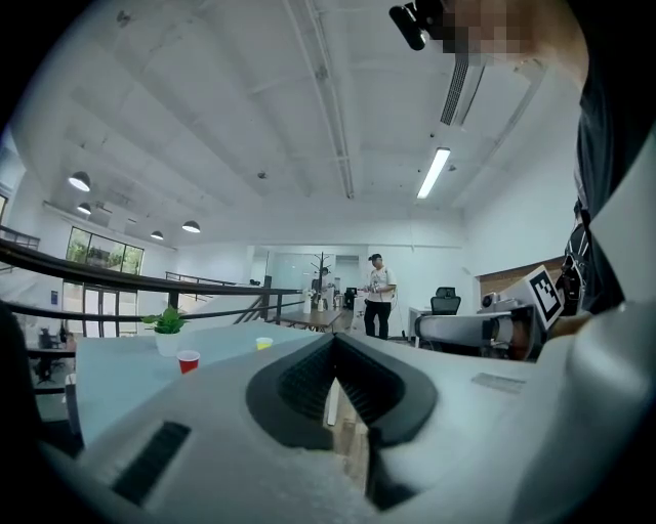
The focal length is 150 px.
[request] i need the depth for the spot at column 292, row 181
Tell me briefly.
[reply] About 3.67 metres.
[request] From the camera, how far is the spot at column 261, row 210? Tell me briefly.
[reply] 4.40 metres from the camera.
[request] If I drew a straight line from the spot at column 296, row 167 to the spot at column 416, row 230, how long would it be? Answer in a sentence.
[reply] My estimate is 3.17 metres.
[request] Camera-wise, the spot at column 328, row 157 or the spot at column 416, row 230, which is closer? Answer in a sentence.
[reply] The spot at column 328, row 157 is closer.
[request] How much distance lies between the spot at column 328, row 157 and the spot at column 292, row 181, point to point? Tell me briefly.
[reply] Best guess: 1.27 metres.
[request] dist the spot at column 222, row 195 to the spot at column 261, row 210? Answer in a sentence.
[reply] That's roughly 1.39 metres.
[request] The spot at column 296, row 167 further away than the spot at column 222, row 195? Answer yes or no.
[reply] no
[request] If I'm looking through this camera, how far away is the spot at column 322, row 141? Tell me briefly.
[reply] 2.45 metres from the camera.
